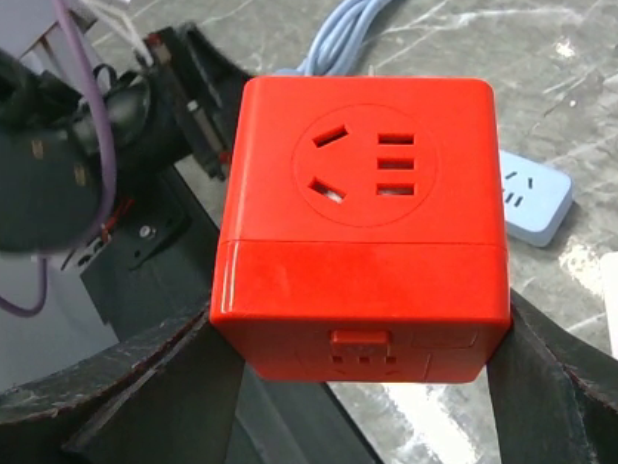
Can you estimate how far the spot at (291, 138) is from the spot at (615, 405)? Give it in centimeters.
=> 8.4 centimeters.
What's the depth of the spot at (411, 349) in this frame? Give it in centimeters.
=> 12.4 centimeters.
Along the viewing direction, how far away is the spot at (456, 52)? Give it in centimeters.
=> 43.9 centimeters.
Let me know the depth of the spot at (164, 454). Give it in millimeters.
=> 99 millimeters.
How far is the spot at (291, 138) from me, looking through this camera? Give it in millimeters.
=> 128 millimeters.
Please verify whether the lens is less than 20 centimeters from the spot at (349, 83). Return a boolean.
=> True
